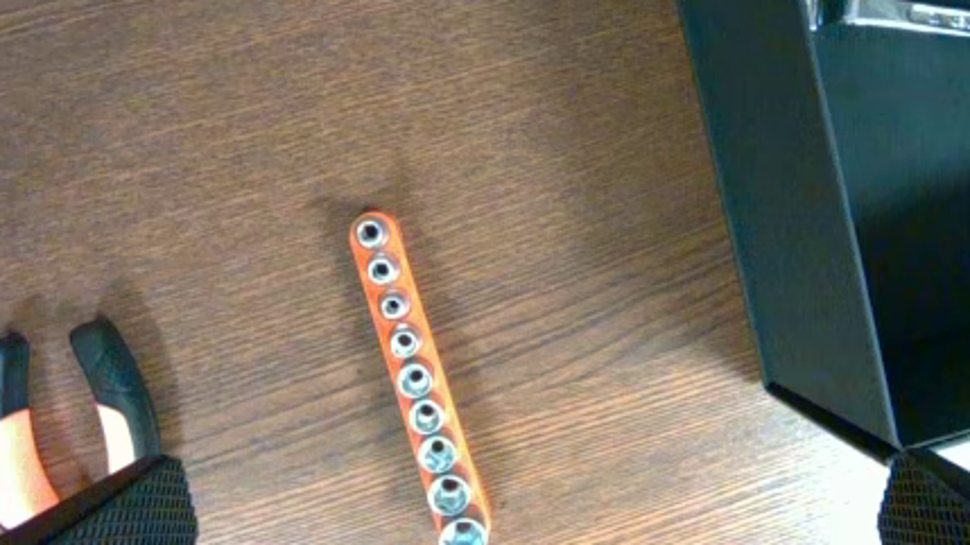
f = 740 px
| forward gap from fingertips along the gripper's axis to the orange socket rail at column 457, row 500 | 11 cm |
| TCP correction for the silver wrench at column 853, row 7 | Right 11 cm and up 3 cm |
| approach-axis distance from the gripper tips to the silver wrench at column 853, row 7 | 20 cm |
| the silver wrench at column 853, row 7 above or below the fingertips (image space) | Above |
